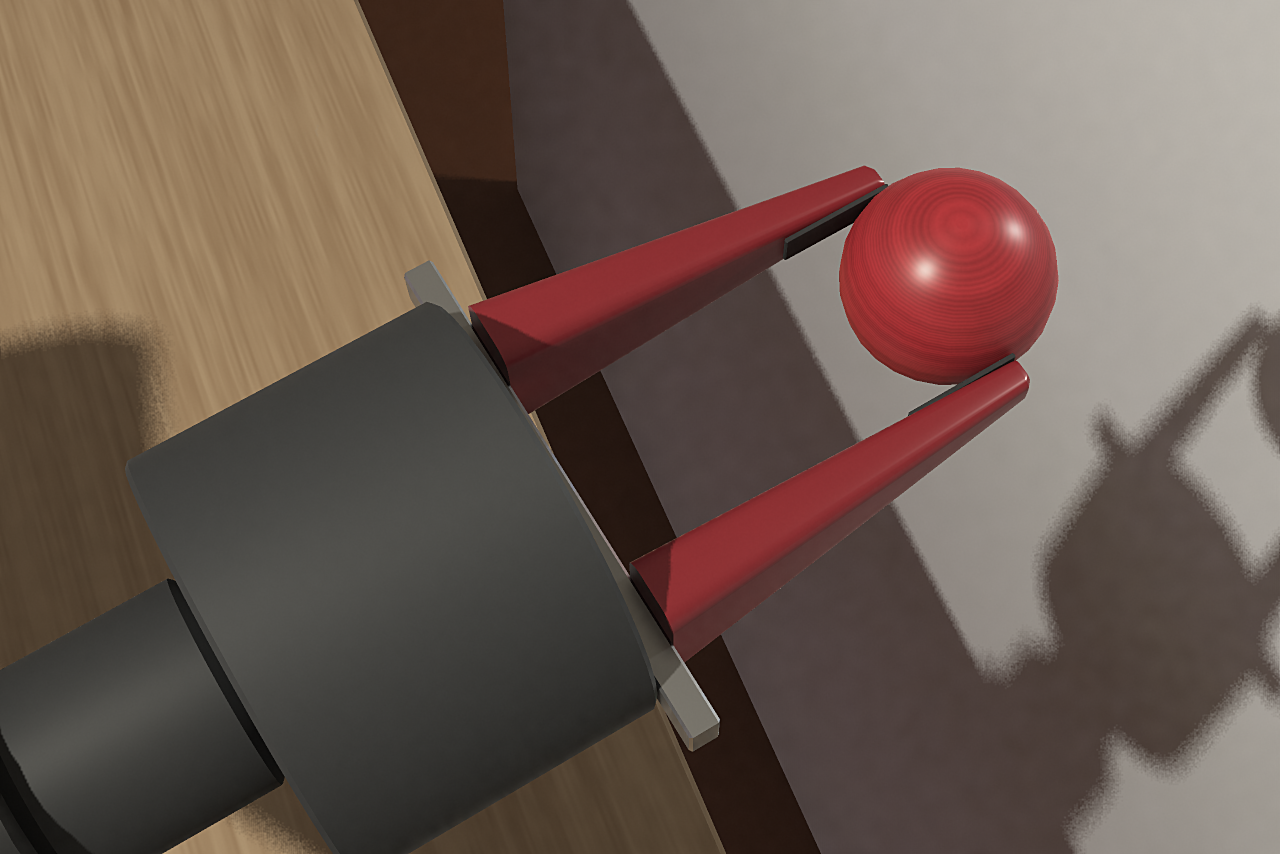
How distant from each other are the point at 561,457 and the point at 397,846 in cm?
133.9

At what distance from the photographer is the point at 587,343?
349mm

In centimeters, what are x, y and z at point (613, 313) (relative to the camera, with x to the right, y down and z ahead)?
(-0.5, -2.0, 34.5)

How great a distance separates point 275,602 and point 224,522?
0.02 metres

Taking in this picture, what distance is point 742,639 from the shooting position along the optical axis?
4.919ft

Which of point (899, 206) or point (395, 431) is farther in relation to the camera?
point (899, 206)

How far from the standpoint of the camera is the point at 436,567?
0.975 feet

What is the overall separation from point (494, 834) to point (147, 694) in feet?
1.03

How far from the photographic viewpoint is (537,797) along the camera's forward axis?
0.62 meters

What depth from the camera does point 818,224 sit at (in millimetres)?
358

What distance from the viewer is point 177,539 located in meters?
0.30

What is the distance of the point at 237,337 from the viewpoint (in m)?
0.70

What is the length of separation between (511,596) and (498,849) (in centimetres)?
32.5

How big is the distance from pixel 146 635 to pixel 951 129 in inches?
21.69

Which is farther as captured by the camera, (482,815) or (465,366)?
(482,815)

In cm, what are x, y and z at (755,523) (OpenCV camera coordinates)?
(1.9, 1.6, 32.7)

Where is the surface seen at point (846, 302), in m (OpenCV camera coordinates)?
(0.038, -0.023, 0.354)

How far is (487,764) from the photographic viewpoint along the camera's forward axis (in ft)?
1.02

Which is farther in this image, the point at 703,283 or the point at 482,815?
the point at 482,815

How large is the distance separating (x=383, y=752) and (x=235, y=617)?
0.102 feet

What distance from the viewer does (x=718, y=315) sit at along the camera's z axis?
1.25 metres

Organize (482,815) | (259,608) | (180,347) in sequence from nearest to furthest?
(259,608), (482,815), (180,347)

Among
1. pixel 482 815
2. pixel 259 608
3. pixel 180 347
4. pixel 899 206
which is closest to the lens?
pixel 259 608
